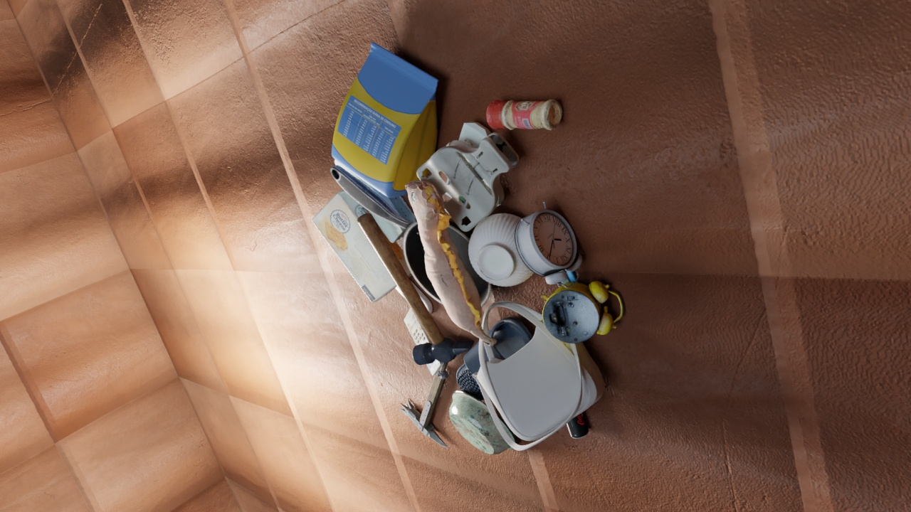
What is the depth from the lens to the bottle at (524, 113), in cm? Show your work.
Opposite edges: (486, 114), (562, 114)
Physical size parallel to the image plane ≈ 10.6 cm
Size in the image = 562 - 486 = 76 px
Focal length ≈ 650 px
Depth = focal length · physical size / size in the image = 650 · 10.6 / 76 = 90.7 cm
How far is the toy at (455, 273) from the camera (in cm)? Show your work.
Opposite edges: (415, 180), (473, 336)
Physical size parallel to the image plane ≈ 25.9 cm
Size in the image = √((473 - 415)² + (336 - 180)²) = 166 px
Depth = focal length · physical size / size in the image = 650 · 25.9 / 166 = 101.4 cm
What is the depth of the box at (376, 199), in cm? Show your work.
Opposite edges: (333, 165), (400, 237)
Physical size parallel to the image plane ≈ 18.4 cm
Size in the image = √((400 - 333)² + (237 - 165)²) = 98 px
Depth = focal length · physical size / size in the image = 650 · 18.4 / 98 = 122.0 cm
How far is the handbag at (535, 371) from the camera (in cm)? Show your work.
Opposite edges: (491, 304), (567, 426)
Physical size parallel to the image plane ≈ 23.1 cm
Size in the image = √((567 - 491)² + (426 - 304)²) = 144 px
Depth = focal length · physical size / size in the image = 650 · 23.1 / 144 = 104.3 cm
